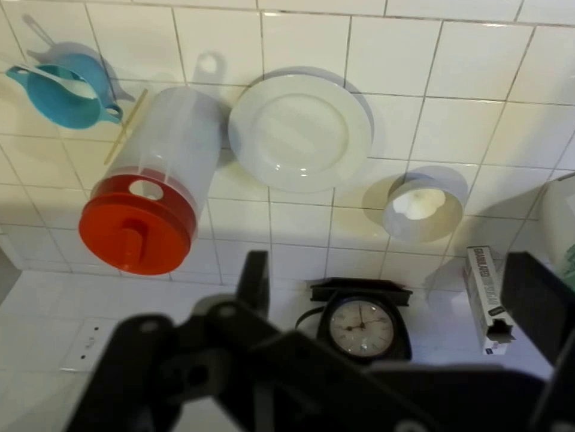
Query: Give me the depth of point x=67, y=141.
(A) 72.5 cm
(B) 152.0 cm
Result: (A) 72.5 cm
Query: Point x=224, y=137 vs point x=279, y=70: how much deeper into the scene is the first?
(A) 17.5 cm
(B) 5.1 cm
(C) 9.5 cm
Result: (C) 9.5 cm
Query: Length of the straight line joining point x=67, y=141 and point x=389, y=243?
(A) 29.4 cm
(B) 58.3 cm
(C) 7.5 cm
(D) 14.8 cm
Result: (B) 58.3 cm
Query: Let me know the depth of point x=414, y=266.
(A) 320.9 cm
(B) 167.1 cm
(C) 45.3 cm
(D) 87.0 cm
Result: (D) 87.0 cm
